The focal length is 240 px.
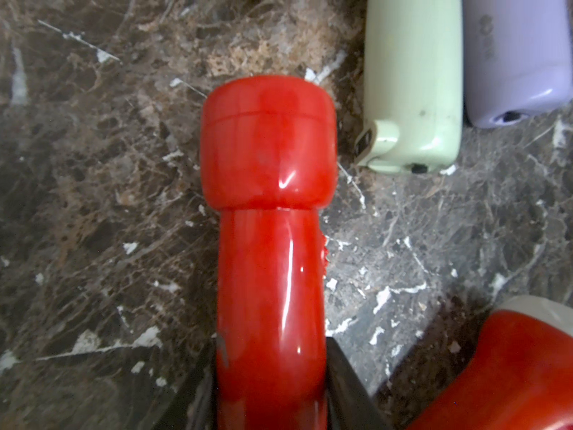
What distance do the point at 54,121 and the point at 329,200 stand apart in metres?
0.11

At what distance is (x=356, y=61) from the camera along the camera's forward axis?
0.419 feet

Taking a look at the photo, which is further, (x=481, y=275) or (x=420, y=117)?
(x=481, y=275)

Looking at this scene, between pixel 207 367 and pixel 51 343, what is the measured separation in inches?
2.53

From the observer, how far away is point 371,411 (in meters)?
0.06

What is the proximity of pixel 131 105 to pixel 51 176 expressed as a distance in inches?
1.64

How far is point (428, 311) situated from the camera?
122 mm

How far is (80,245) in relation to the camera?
8.9 cm

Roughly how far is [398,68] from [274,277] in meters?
0.09

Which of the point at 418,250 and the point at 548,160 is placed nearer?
the point at 418,250

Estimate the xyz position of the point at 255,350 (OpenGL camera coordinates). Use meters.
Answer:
(-0.009, -0.035, -0.067)

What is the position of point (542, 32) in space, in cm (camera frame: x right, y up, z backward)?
(10.8, 7.2, -11.0)

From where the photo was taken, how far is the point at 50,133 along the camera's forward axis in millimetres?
91

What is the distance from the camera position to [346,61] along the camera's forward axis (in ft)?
0.41

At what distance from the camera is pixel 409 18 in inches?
3.86

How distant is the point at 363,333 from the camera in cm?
11.3

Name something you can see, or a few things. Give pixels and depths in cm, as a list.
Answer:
- held red flashlight [268, 167]: 6.7 cm

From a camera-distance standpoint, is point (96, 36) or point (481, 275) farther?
point (481, 275)
